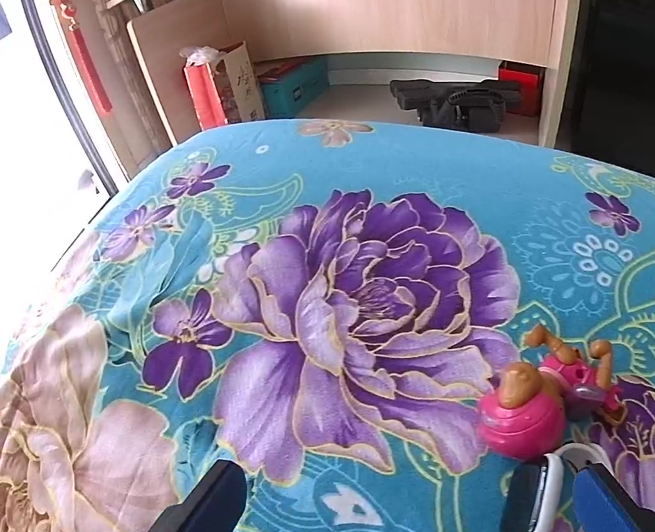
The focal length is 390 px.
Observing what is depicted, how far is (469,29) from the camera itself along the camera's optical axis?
1070 millimetres

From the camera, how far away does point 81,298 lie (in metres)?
0.282

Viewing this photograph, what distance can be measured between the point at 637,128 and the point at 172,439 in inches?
51.24

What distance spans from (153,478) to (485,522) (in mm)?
174

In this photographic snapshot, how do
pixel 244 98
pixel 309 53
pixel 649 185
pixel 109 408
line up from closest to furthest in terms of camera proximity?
pixel 109 408
pixel 649 185
pixel 244 98
pixel 309 53

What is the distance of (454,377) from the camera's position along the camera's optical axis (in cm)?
18.6

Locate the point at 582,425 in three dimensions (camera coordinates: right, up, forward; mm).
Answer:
(125, -76, 152)

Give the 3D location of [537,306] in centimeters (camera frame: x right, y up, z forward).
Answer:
(12.0, -2.0, 20.3)

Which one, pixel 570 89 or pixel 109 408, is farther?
pixel 570 89

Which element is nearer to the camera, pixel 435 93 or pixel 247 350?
pixel 247 350

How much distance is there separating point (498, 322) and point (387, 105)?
134.4cm

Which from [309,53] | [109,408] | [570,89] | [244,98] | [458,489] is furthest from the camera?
[309,53]

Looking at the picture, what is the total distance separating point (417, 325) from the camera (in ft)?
0.702

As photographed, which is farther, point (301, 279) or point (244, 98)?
point (244, 98)

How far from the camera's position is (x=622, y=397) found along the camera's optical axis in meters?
0.156

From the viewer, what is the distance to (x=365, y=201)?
29.5 cm

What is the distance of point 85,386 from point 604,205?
39.9 centimetres

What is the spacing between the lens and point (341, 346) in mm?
212

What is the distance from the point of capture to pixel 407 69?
4.788 ft

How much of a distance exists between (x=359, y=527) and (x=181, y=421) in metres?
0.117

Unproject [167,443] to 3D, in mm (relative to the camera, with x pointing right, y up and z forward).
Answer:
(-95, -93, 193)

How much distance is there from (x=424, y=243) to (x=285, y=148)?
19.2 centimetres

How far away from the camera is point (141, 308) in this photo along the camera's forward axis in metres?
0.258
